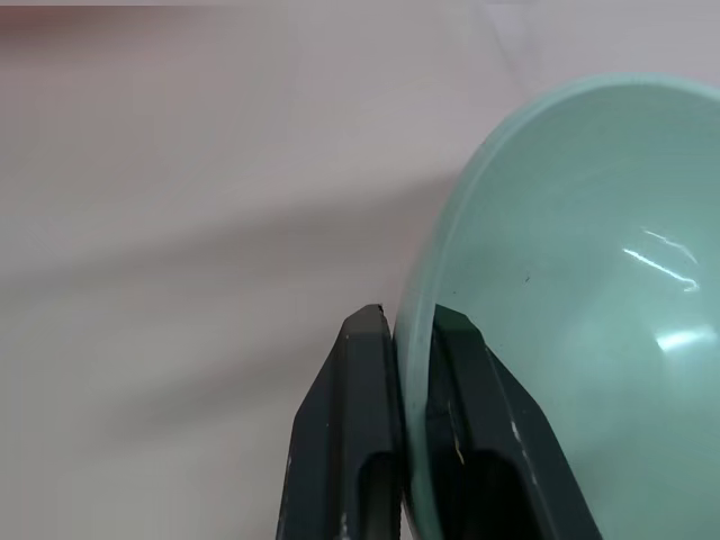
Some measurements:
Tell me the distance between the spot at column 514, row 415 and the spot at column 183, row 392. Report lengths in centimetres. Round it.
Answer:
Close to 9 cm.
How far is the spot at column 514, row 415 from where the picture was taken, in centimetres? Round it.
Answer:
That's 6 cm.
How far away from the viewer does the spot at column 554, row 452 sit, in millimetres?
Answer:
I'd say 60 mm.
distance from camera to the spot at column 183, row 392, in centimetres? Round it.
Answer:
The spot at column 183, row 392 sits about 12 cm away.
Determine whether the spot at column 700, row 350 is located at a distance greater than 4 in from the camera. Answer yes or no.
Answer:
yes
